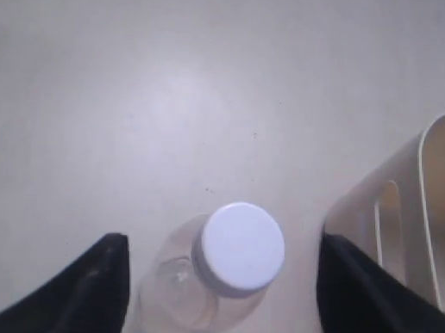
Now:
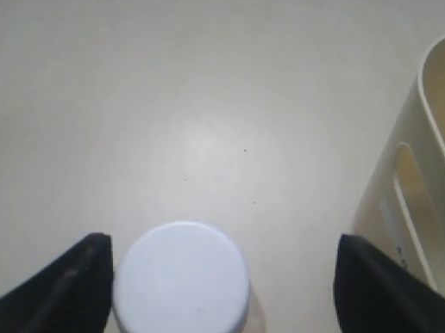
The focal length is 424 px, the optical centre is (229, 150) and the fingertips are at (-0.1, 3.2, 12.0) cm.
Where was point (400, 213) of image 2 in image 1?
[373, 226]
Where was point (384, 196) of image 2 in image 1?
[363, 210]
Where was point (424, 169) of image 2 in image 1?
[404, 206]
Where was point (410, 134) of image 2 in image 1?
[399, 177]
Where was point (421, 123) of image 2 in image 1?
[411, 172]
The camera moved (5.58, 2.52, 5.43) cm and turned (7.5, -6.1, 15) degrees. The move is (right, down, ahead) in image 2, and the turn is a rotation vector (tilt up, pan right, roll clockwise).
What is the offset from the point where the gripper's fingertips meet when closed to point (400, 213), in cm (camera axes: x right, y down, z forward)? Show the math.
Same point in image 1: (373, 226)
Lens distortion: small
Corrected for the turn = (373, 226) rotated by (-7.5, 6.1, -15) degrees = (454, 240)
Parallax in x = 454 - 400 = 54 px
Pixels from centre = 454 - 229 = 225 px
Depth = (focal length * move right - pixels from centre * move ahead) / parallax = (424 * 5.58 - 225 * 5.43) / 54 = (2365.92 - 1221.75) / 54 = 1144.17 / 54 = 21.2 cm
Right of the camera = (x - centre x) * depth / focal length = (400 - 229) * 21.2 / 424 = 8.5 cm
Down from the camera = (y - centre y) * depth / focal length = (213 - 150) * 21.2 / 424 = 3.1 cm
From the fingertips = (right, down, depth) - fingertips = (8.5, 3.1, 21.2) - (-0.1, 3.2, 12.0) = (8.6, -0.1, 9.2) cm
Between the fingers? no
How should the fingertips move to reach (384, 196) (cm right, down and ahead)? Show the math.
Same point in image 1: (363, 210)
Lens distortion: small
Corrected for the turn = (363, 210) rotated by (-7.5, 6.1, -15) degrees = (437, 225)
Parallax in x = 437 - 384 = 53 px
Pixels from centre = 437 - 229 = 208 px
Depth = (focal length * move right - pixels from centre * move ahead) / parallax = (424 * 5.58 - 208 * 5.43) / 53 = (2365.92 - 1129.44) / 53 = 1236.48 / 53 = 23.3 cm
Right of the camera = (x - centre x) * depth / focal length = (384 - 229) * 23.3 / 424 = 8.5 cm
Down from the camera = (y - centre y) * depth / focal length = (196 - 150) * 23.3 / 424 = 2.5 cm
From the fingertips = (right, down, depth) - fingertips = (8.5, 2.5, 23.3) - (-0.1, 3.2, 12.0) = (8.6, -0.7, 11.3) cm
Between the fingers? no
